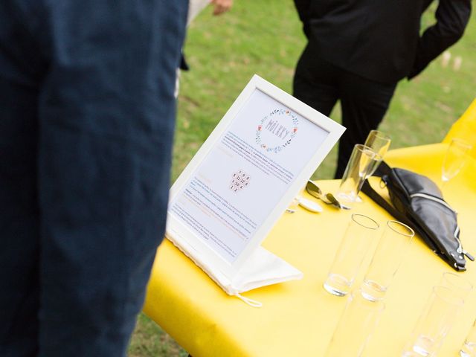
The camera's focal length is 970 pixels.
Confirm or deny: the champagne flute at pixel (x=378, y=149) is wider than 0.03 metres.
yes
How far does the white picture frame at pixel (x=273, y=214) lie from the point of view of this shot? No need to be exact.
approximately 1.5 metres
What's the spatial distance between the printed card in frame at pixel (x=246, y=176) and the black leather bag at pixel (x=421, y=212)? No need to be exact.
approximately 0.4 metres
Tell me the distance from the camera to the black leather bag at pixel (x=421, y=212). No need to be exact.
approximately 1.8 metres
